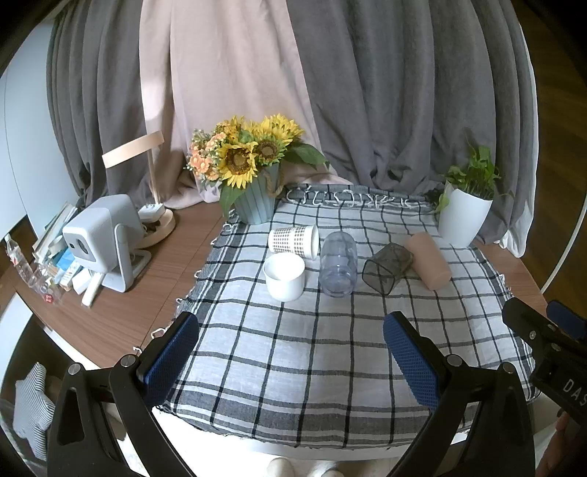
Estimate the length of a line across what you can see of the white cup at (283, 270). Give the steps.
Real span ≈ 8.3 cm
Edge pixels: (283, 252), (283, 301)
Span in the image = 301 − 252 = 49 px
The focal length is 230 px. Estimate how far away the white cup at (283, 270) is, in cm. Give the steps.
Distance = focal length × real span ÷ span in the image = 230 × 8.3 ÷ 49 = 39.0 cm
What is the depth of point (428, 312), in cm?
33.5
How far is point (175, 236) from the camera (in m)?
0.567
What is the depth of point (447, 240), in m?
0.486
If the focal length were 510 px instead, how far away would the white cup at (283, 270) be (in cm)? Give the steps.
Distance = focal length × real span ÷ span in the image = 510 × 8.3 ÷ 49 = 86.4 cm
